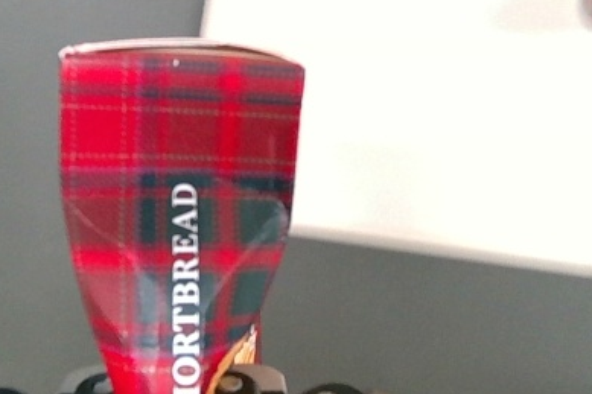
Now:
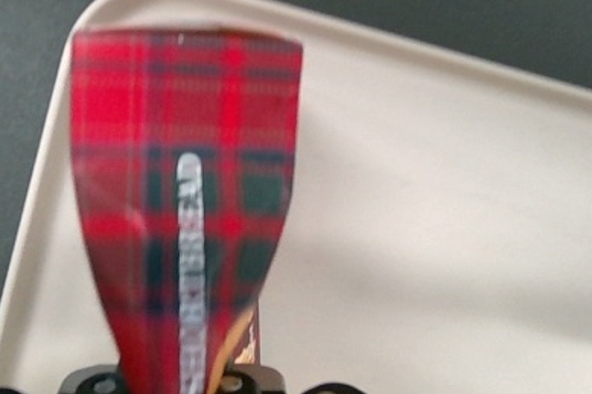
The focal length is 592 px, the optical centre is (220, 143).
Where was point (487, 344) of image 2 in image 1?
[440, 43]
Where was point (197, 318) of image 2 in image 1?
moved
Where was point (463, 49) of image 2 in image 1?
out of view
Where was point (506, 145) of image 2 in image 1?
out of view
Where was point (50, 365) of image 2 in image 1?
hidden
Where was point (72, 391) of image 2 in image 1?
on the gripper
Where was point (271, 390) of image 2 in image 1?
on the gripper
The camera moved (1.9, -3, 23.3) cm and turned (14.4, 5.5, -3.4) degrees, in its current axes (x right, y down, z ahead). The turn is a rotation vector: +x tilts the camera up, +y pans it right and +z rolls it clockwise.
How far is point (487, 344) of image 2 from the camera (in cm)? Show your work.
Same point in image 1: (440, 43)
Lens distortion: small
Corrected for the turn = (440, 43) rotated by (-14.4, -5.5, 3.4) degrees = (377, 205)
Shift in y = 205 - 344 = -139 px
Pixels from centre = 205 - 143 = 62 px
Depth = (focal length · move down - pixels from centre · move ahead) / shift = (592 · (-3) - 62 · 23.3) / (-139) = (-1776 - 1444.6) / (-139) = -3220.6 / (-139) = 23.2 cm
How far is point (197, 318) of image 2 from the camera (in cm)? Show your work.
Same point in image 1: it moved, so can't triangulate
Depth by eye ≈ 10.8 cm
